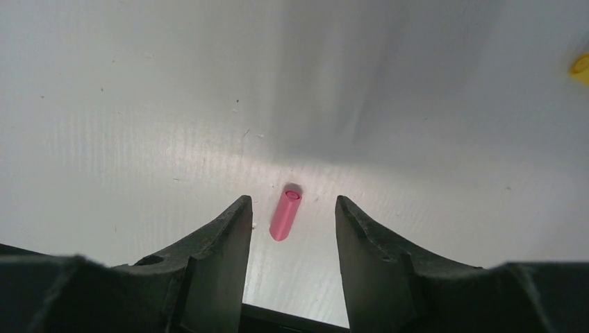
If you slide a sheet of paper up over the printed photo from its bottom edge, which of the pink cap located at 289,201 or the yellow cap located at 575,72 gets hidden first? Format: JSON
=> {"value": "the pink cap"}
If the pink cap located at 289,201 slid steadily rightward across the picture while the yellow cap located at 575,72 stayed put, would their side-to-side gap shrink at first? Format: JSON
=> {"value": "yes"}
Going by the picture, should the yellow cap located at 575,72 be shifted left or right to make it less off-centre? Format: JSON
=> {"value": "left"}
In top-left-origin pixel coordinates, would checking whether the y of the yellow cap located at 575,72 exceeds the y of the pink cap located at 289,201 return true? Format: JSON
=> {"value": "no"}
